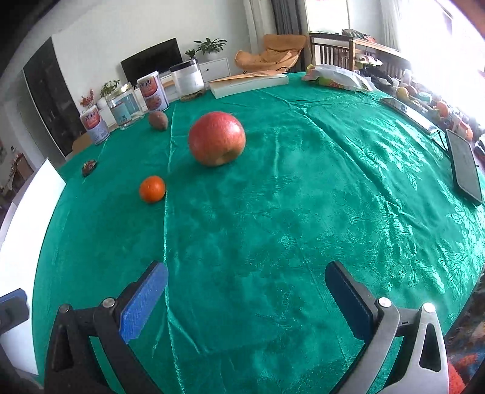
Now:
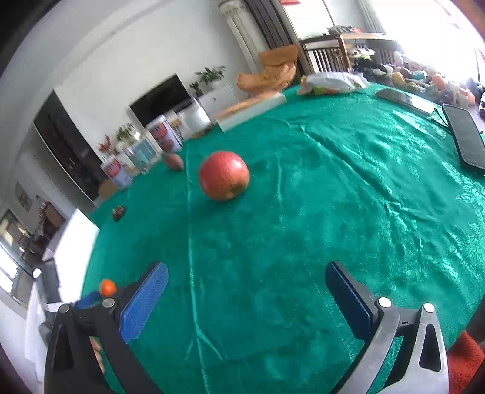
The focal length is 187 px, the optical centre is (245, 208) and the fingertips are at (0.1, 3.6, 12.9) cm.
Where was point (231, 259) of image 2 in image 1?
[215, 233]
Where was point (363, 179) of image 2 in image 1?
[364, 174]
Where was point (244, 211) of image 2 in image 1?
[235, 181]
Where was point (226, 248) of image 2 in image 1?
[210, 219]
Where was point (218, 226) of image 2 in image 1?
[202, 193]
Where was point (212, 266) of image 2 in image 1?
[191, 238]
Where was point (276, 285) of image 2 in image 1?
[268, 269]
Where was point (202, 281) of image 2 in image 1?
[178, 255]
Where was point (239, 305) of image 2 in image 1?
[223, 288]
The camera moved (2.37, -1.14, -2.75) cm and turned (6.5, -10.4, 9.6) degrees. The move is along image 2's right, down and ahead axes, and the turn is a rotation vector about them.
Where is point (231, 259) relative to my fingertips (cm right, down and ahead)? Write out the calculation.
Same point in image 1: (215, 233)
Lens distortion: small
Without the rotation = (215, 233) rotated by (-6.5, 10.4, -9.6) degrees = (255, 256)
Disparity in x = 255 − 231 = 24 px
Pixels from centre = 255 − 245 = 10 px
Depth = (focal length × move right − pixels from centre × move ahead) ÷ disparity = (187 × 2.37 − 10 × (-2.75)) ÷ 24 = (443.19 − (-27.5)) ÷ 24 = 470.69 ÷ 24 = 19.6 cm
Right of the camera ≈ -1.5 cm
Down from the camera ≈ 5.5 cm
Offset = (right, down, depth) − fingertips = (-1.5, 5.5, 19.6) − (0.1, 3.6, 12.9) = (-1.6, 1.9, 6.7) cm
Between the fingers? no
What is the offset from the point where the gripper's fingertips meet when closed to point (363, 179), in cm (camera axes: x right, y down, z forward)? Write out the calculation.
Same point in image 1: (364, 174)
Lens distortion: large, but it mostly cancels out here
Without the rotation = (364, 174) rotated by (-6.5, 10.4, -9.6) degrees = (408, 168)
Disparity in x = 408 − 363 = 45 px
Pixels from centre = 408 − 245 = 163 px
Depth = (focal length × move right − pixels from centre × move ahead) ÷ disparity = (187 × 2.37 − 163 × (-2.75)) ÷ 45 = (443.19 − (-448.25)) ÷ 45 = 891.44 ÷ 45 = 19.8 cm
Right of the camera ≈ 14.8 cm
Down from the camera ≈ -3.6 cm
Offset = (right, down, depth) − fingertips = (14.8, -3.6, 19.8) − (0.1, 3.6, 12.9) = (14.7, -7.2, 6.9) cm
Between the fingers? no
